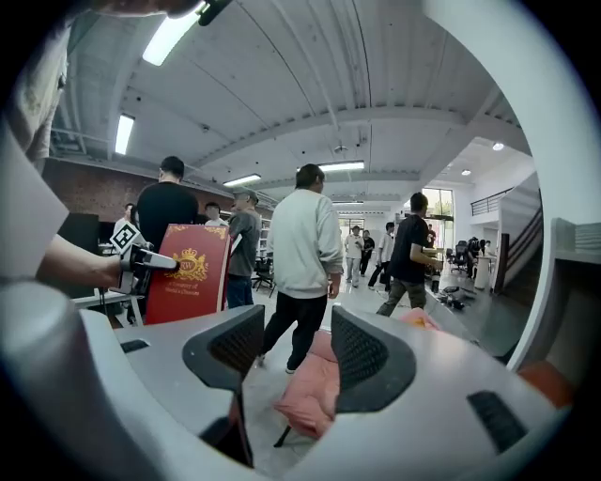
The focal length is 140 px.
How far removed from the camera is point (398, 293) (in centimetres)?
131.3

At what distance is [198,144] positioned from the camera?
207.9 cm

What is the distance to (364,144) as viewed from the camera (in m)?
2.050

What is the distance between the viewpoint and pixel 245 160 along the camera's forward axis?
285.8 cm

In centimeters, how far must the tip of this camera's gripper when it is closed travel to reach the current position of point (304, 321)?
91.0

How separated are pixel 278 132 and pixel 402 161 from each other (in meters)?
2.457

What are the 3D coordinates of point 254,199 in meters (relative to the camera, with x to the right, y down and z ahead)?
(-0.469, -0.388, 1.363)

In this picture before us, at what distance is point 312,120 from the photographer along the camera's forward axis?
1554mm

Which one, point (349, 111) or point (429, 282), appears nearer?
point (349, 111)

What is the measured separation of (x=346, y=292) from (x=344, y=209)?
3.360 meters

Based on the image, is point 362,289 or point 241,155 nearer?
point 241,155

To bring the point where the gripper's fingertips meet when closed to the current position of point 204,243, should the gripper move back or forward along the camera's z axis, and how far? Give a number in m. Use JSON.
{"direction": "forward", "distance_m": 0.186}

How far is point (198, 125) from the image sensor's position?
5.209 feet

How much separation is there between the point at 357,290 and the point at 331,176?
3003mm

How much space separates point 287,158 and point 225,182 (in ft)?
5.799

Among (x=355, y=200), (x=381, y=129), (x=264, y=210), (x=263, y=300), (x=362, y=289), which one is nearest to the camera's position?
(x=381, y=129)

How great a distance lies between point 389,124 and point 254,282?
397.9 cm

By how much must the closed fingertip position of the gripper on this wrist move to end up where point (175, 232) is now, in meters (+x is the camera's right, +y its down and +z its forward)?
(-0.302, -0.067, 0.176)

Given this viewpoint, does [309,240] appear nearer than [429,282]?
Yes

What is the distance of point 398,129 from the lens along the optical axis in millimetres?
1507

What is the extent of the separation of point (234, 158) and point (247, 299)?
9.552 feet

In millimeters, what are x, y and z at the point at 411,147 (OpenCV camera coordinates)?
(1900, -1559, 1803)

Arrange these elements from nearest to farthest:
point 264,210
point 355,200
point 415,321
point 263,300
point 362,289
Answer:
point 415,321, point 263,300, point 362,289, point 355,200, point 264,210

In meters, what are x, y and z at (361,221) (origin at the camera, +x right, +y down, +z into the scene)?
(2.355, -0.658, 5.250)

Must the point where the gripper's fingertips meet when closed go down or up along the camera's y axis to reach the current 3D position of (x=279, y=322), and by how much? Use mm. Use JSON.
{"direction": "down", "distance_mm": 595}

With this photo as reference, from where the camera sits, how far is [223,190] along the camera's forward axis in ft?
14.031

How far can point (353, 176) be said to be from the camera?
10.790 ft
